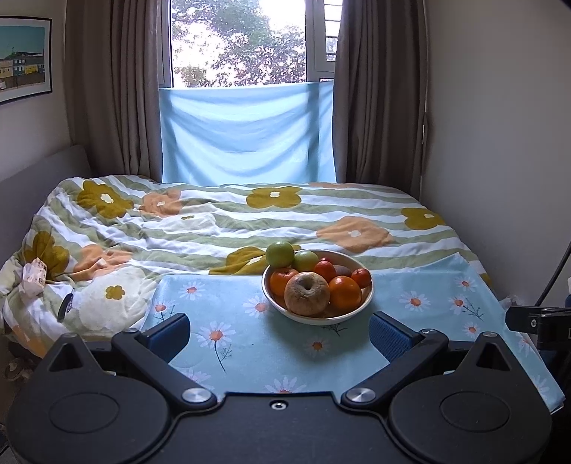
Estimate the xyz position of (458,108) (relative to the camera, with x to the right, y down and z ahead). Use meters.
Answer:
(0.866, -0.635, 1.101)

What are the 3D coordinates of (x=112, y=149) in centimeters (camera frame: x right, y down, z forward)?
(-109.6, -55.0, 147.3)

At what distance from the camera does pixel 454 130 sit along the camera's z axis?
117.4 cm

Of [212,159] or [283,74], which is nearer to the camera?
[283,74]

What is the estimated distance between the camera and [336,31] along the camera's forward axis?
4.692 feet

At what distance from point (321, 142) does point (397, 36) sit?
875mm

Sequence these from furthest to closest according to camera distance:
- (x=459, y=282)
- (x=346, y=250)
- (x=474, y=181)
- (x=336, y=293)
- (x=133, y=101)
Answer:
1. (x=133, y=101)
2. (x=474, y=181)
3. (x=346, y=250)
4. (x=459, y=282)
5. (x=336, y=293)

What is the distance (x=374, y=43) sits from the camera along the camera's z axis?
1.266m

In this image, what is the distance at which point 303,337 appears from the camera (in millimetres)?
419

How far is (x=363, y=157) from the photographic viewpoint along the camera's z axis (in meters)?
1.639

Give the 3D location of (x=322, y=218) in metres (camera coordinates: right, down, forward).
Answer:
(0.158, -0.058, 1.193)

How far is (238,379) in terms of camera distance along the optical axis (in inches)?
13.73

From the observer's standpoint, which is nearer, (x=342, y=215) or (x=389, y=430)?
(x=389, y=430)

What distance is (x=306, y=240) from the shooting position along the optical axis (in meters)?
1.046

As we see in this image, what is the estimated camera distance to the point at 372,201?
134.8 centimetres

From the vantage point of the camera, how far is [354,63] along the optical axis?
4.487 ft

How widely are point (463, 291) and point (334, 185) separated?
42.97 inches

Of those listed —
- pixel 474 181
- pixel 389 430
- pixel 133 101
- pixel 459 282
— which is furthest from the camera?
pixel 133 101

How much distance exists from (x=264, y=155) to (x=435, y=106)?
110.9cm

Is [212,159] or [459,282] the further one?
[212,159]

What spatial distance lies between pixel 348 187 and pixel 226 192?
2.148 feet

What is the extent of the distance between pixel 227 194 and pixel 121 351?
1.357 m

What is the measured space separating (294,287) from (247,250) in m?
0.589
